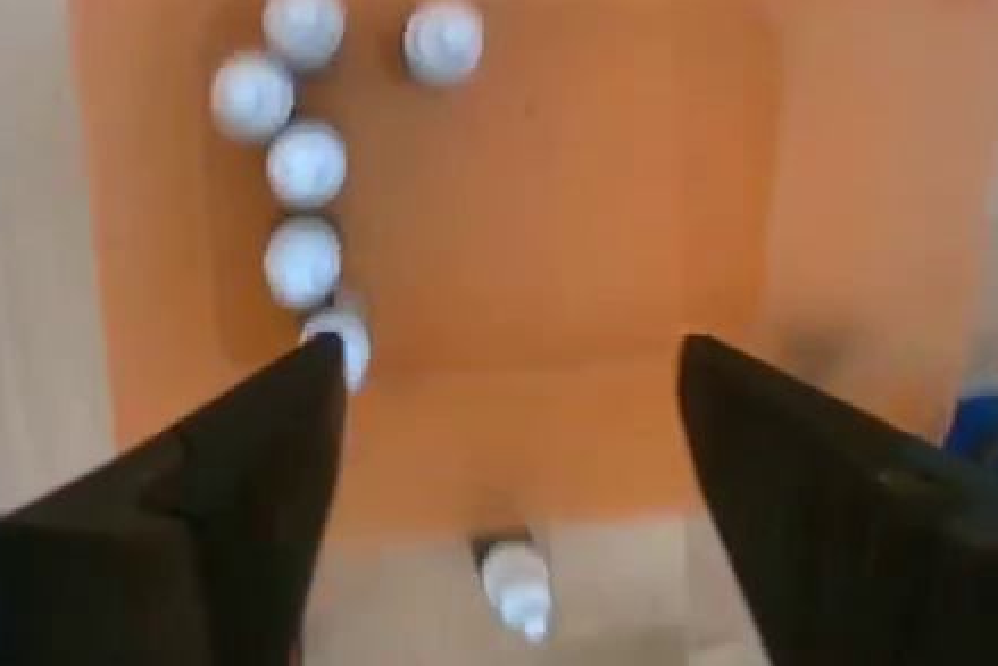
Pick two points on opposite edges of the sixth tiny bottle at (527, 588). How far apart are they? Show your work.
True size ≈ 1.8 cm
Edges: (488, 597), (550, 584)
Apparent size = √((550 − 488)² + (597 − 584)²) = 63 px
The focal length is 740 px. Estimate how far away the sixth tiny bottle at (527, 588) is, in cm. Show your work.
Depth = focal length × true size ÷ apparent size = 740 × 1.8 ÷ 63 = 21.1 cm
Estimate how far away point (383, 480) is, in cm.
22.4
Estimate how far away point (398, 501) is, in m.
0.227
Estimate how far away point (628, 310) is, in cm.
22.5
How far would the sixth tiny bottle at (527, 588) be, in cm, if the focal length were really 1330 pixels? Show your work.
Depth = focal length × true size ÷ apparent size = 1330 × 1.8 ÷ 63 = 38.0 cm
